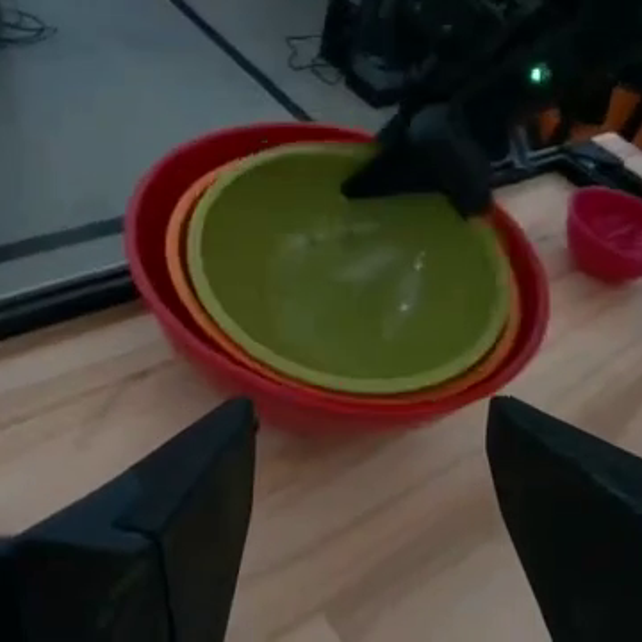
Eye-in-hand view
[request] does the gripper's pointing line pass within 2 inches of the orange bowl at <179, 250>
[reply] No
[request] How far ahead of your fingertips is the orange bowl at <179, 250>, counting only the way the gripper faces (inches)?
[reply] 9.2
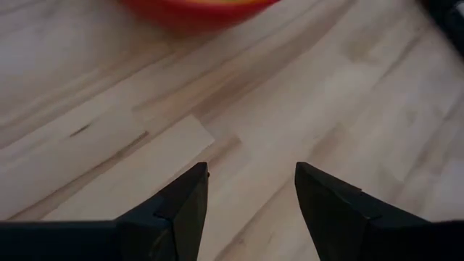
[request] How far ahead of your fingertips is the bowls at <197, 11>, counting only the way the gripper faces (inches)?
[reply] 4.9
